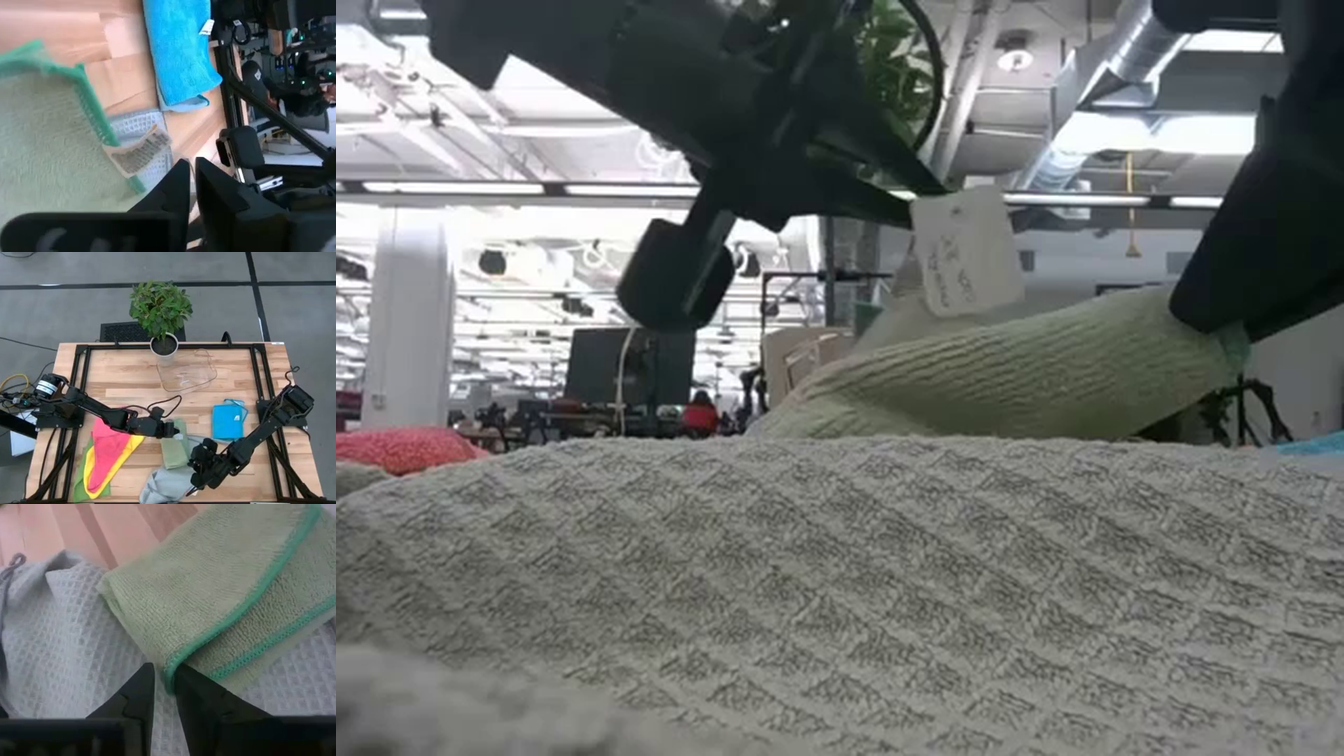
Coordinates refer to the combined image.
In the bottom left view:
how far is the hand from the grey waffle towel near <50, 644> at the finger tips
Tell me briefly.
From the end effector fingertips to the grey waffle towel near <50, 644> it is 0.133 meters.
